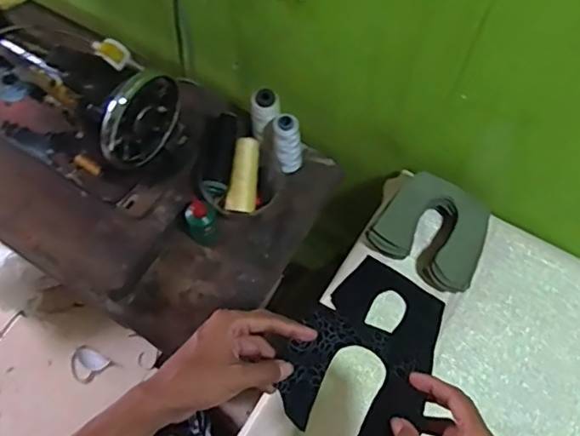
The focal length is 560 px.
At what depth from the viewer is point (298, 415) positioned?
1.714 ft

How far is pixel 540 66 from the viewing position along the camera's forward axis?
595 mm

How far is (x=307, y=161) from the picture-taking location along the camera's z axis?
0.905 m

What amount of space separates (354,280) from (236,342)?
0.306 m

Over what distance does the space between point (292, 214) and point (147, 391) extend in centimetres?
45.8

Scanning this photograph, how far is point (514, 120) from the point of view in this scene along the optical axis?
0.676m

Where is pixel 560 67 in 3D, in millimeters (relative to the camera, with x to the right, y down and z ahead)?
(279, -155, 579)

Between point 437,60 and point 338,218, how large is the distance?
1.512 feet

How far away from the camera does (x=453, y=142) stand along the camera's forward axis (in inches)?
30.57

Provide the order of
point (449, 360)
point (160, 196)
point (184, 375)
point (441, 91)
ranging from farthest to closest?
point (160, 196)
point (449, 360)
point (441, 91)
point (184, 375)

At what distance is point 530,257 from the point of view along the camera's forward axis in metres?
0.832

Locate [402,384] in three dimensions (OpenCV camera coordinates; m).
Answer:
(0.104, 0.154, 0.519)

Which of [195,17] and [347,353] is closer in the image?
[347,353]

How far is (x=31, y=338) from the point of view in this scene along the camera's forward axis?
1533 mm

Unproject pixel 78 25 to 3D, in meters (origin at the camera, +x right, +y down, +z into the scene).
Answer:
(-0.412, -0.374, 1.093)

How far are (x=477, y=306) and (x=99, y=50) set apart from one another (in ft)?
2.089

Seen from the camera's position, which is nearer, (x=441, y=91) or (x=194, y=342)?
(x=194, y=342)

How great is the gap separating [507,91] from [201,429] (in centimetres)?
108.1

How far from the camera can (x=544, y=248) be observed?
841 millimetres

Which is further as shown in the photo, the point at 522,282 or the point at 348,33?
the point at 522,282

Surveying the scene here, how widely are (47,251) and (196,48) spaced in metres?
0.401

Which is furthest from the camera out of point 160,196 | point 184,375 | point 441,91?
point 160,196

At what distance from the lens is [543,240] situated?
2.789 feet
